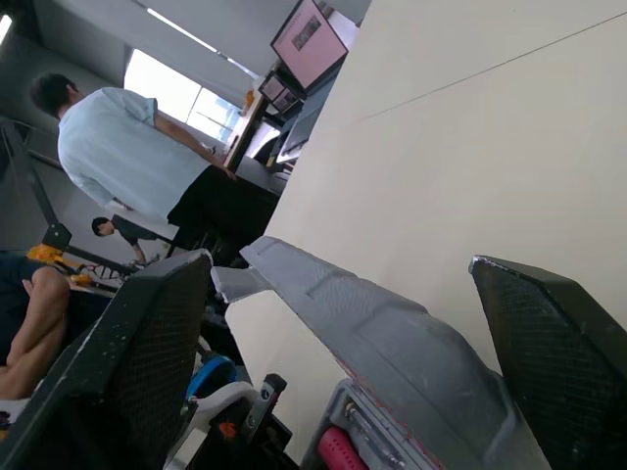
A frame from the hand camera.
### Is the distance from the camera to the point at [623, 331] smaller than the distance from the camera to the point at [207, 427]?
Yes.

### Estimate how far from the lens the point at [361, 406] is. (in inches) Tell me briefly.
Around 10 inches.

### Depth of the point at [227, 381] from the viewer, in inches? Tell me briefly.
Looks like 12 inches.

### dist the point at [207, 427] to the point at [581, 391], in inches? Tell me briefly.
My estimate is 8 inches.

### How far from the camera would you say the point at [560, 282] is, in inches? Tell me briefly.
The point at [560, 282] sits about 3 inches away.

